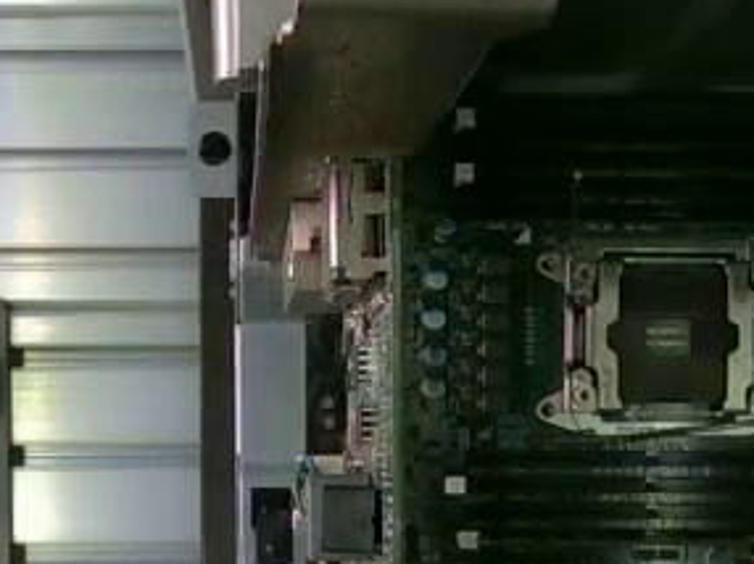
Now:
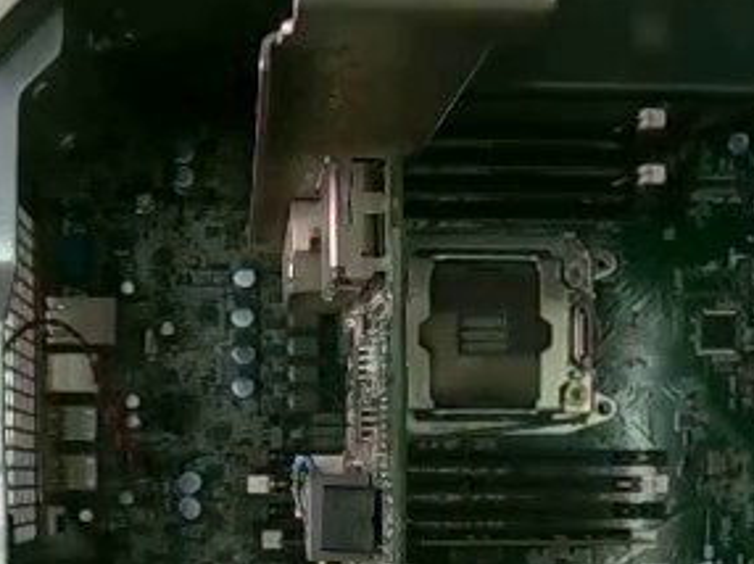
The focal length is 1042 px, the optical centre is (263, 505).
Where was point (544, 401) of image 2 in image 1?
[730, 403]
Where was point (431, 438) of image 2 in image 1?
[617, 439]
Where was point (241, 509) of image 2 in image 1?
[429, 510]
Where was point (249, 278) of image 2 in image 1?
[441, 280]
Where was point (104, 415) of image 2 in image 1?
hidden
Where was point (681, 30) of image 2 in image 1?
out of view
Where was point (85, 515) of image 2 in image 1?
hidden
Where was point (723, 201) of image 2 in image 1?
out of view
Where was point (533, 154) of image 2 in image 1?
[720, 157]
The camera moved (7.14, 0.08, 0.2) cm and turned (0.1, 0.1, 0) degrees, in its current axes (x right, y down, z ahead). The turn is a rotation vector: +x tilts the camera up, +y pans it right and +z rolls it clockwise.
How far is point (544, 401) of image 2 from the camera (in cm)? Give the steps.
In image 1: (730, 403)
Lens distortion: small
Corrected for the turn = (730, 403) rotated by (-0.1, -0.1, 0) degrees = (728, 405)
Disparity in x = 728 − 544 = 184 px
Pixels from centre = 728 − 263 = 465 px
Depth = (focal length × move right − pixels from centre × move ahead) ÷ disparity = (1042 × 7.14 − 465 × 0.2) ÷ 184 = (7439.88 − 93) ÷ 184 = 7346.88 ÷ 184 = 39.9 cm
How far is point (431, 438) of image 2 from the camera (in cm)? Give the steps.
In image 1: (617, 439)
Lens distortion: small
Corrected for the turn = (617, 439) rotated by (-0.1, -0.1, 0) degrees = (615, 441)
Disparity in x = 615 − 431 = 184 px
Pixels from centre = 615 − 263 = 352 px
Depth = (focal length × move right − pixels from centre × move ahead) ÷ disparity = (1042 × 7.14 − 352 × 0.2) ÷ 184 = (7439.88 − 70.4) ÷ 184 = 7369.48 ÷ 184 = 40.1 cm
